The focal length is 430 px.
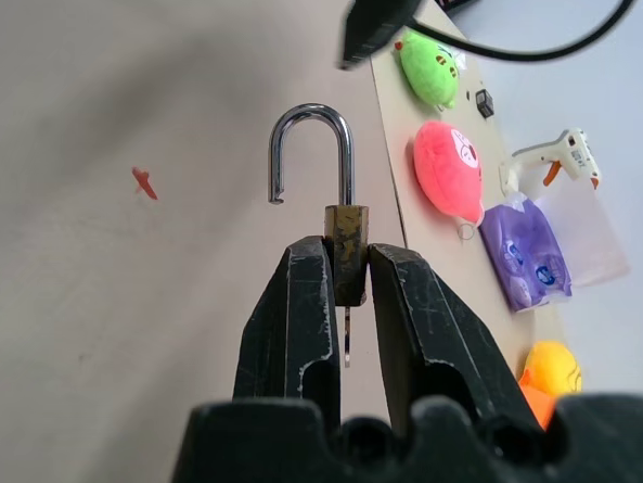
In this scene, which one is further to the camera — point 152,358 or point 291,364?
point 152,358

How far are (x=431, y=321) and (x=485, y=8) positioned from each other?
2.852 ft

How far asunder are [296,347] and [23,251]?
0.119m

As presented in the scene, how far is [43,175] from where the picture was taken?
150 millimetres

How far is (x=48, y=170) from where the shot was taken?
0.151 metres

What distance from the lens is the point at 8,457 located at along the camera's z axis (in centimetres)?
11.8

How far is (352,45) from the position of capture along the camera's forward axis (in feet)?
0.494

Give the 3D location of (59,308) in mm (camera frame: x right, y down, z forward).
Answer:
(-86, 22, 140)

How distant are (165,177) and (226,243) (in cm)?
4.0

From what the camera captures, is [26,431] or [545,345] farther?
[545,345]

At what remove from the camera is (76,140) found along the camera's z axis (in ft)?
0.535

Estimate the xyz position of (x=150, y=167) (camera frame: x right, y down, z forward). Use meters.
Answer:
(-0.074, -0.032, 0.184)

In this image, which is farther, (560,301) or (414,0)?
(560,301)

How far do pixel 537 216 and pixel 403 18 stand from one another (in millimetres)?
387

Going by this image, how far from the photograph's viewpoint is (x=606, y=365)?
1.708ft

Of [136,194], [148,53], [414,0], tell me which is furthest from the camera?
[148,53]

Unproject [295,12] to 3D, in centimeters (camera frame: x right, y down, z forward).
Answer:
(-2.0, -17.9, 33.1)

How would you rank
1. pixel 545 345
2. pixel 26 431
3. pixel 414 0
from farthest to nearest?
pixel 545 345, pixel 414 0, pixel 26 431

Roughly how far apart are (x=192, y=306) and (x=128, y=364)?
0.034 metres

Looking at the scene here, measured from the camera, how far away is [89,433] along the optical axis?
13.4 cm

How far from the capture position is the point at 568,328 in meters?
0.555

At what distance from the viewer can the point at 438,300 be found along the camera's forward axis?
0.072 m

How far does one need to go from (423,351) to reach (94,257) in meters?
0.133
